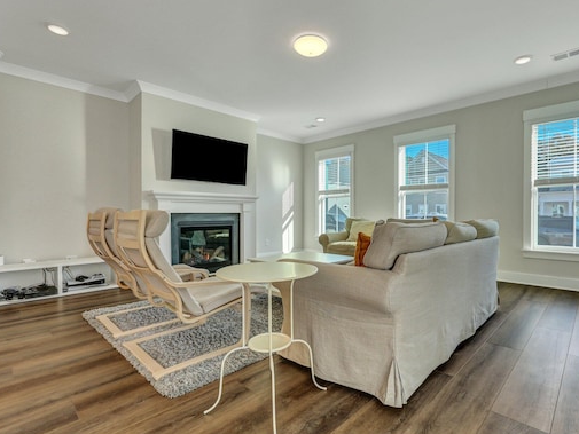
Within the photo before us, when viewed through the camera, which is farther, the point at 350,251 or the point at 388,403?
the point at 350,251

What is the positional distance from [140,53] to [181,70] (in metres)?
0.47

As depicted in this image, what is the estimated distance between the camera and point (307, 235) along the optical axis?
6766 mm

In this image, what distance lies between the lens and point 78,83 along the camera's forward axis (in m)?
4.18

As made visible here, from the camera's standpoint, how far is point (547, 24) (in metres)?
2.47

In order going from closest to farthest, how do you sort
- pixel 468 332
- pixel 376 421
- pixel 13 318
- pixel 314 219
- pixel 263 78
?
pixel 376 421 → pixel 468 332 → pixel 13 318 → pixel 263 78 → pixel 314 219

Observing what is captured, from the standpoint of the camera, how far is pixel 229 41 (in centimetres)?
303

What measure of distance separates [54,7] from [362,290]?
3.25m

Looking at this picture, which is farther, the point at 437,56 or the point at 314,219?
the point at 314,219

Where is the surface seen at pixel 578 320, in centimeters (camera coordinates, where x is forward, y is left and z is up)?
(248, -258, -92)

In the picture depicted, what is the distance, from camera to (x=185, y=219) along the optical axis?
4.50m

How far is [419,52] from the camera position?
9.96ft

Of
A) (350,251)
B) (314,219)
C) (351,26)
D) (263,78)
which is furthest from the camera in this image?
(314,219)

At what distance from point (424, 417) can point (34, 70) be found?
5.15m

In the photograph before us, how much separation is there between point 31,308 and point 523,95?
636 cm

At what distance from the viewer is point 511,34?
2.66m

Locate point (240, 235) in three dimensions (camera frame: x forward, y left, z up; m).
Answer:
(5.10, 0.77, -0.30)

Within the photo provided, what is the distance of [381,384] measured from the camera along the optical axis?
1557mm

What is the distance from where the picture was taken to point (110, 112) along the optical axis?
446 centimetres

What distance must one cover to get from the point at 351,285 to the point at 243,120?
4.20 m

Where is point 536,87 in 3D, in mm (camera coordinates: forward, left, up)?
(3637, -3198, 1679)

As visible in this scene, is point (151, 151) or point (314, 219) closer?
point (151, 151)

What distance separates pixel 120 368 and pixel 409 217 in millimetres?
4488
